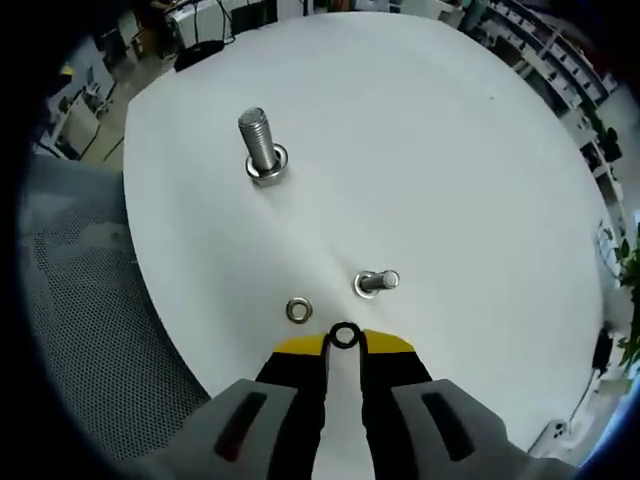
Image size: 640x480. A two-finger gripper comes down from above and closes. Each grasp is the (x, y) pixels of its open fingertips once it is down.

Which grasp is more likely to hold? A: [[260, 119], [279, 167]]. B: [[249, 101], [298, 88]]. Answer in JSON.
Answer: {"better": "A", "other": "misses"}

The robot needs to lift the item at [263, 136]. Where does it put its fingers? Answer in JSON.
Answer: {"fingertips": [[238, 158], [283, 137]]}

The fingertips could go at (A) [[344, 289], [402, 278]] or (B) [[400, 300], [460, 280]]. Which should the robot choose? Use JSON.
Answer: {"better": "A", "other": "misses"}

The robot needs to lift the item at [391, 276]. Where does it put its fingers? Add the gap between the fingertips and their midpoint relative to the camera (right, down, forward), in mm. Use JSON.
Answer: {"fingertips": [[342, 282], [403, 281]], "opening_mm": 40, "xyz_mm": [24, 27, 127]}

